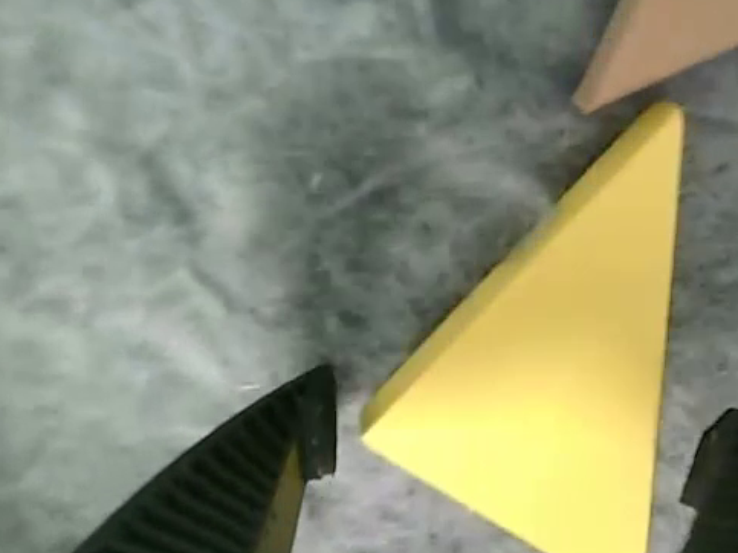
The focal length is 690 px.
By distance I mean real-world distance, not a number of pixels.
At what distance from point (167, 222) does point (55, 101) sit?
2.3 cm

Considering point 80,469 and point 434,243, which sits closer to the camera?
point 434,243

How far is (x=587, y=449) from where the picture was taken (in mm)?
117

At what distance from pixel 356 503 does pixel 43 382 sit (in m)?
0.061

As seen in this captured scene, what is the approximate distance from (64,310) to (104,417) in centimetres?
2.2

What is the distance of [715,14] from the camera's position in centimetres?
9.0

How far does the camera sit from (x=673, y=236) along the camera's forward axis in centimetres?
10.1

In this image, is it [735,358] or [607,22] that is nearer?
[607,22]

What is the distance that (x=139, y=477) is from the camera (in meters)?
0.132

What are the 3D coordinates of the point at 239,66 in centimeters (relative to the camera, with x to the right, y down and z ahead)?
(-1.8, -2.9, 9.8)

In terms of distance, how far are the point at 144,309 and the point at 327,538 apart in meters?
0.060

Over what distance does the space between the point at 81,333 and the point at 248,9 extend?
2.38 inches

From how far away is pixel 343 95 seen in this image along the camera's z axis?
0.325 ft

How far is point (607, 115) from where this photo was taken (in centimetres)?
9.9

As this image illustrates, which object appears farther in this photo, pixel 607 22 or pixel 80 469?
pixel 80 469

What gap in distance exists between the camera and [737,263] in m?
0.109

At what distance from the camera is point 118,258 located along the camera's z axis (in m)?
0.112

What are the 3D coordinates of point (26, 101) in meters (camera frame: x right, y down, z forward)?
(-0.049, -0.025, 0.101)

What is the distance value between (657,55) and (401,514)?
0.094 meters

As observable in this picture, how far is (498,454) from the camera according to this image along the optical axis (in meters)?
0.117

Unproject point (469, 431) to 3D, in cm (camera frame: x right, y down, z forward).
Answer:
(1.7, 2.6, 11.5)
